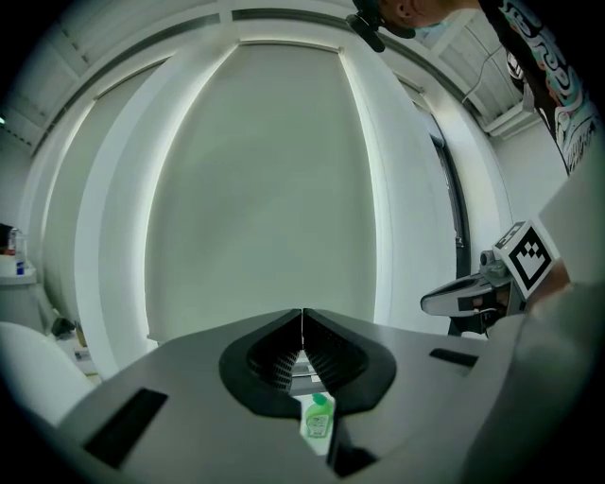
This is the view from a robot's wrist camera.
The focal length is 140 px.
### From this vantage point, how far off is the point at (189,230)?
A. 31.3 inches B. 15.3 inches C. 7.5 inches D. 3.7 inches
B. 15.3 inches

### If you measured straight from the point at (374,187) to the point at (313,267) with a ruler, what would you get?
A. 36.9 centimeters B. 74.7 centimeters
A. 36.9 centimeters

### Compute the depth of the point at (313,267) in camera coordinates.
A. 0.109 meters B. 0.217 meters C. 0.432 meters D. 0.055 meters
C. 0.432 meters

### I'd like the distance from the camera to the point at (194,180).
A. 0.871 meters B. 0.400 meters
B. 0.400 meters

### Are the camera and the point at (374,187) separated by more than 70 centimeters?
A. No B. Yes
A. No

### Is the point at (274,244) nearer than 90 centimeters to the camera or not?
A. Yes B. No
A. Yes

